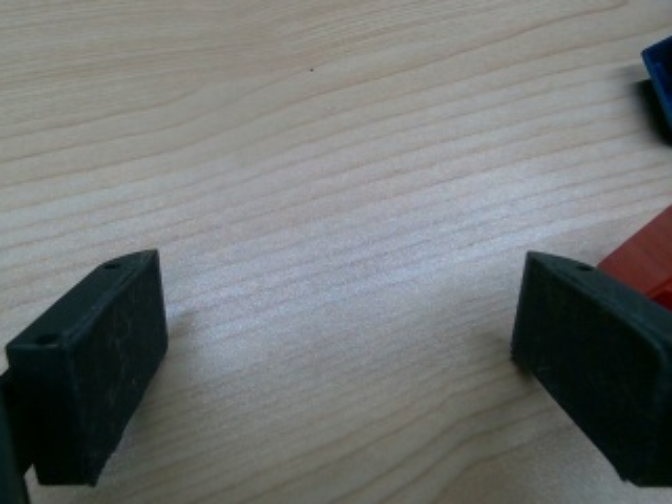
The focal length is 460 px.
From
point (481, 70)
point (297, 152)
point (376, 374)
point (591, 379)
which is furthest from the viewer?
point (481, 70)

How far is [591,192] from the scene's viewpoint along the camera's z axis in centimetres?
13.0

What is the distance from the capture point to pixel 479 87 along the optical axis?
147mm

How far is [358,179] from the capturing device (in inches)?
4.95

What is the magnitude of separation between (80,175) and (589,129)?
0.483 feet

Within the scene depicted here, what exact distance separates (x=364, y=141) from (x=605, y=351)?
84 mm

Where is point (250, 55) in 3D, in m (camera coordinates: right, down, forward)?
(-0.028, -0.064, 0.147)

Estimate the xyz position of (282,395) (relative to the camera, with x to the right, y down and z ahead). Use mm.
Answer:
(-12, 31, 97)

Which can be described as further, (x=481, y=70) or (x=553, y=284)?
(x=481, y=70)

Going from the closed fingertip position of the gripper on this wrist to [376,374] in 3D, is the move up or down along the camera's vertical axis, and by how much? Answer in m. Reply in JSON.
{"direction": "down", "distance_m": 0.019}

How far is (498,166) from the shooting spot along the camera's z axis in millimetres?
132

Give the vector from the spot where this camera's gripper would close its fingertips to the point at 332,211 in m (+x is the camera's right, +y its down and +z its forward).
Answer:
(-0.001, -0.018, 0.006)

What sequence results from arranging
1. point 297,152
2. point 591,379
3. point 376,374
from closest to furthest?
point 591,379
point 376,374
point 297,152

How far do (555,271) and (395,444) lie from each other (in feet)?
0.150

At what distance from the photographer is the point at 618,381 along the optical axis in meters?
0.068

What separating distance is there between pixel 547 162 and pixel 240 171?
8.6 centimetres

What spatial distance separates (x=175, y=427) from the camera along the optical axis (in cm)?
9.2

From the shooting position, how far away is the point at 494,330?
108mm

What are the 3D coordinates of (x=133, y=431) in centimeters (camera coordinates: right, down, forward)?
(-4.2, 3.7, 9.1)

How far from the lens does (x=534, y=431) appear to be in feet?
0.322

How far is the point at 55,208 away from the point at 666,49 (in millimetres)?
180

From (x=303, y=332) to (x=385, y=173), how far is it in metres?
0.051

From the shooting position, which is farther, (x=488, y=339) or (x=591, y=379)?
(x=488, y=339)

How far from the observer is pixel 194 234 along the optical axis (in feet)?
0.373

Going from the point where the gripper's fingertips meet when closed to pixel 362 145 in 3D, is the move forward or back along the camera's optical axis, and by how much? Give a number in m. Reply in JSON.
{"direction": "forward", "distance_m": 0.018}

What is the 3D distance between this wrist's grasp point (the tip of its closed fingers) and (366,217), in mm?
20

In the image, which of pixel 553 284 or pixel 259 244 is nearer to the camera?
pixel 553 284
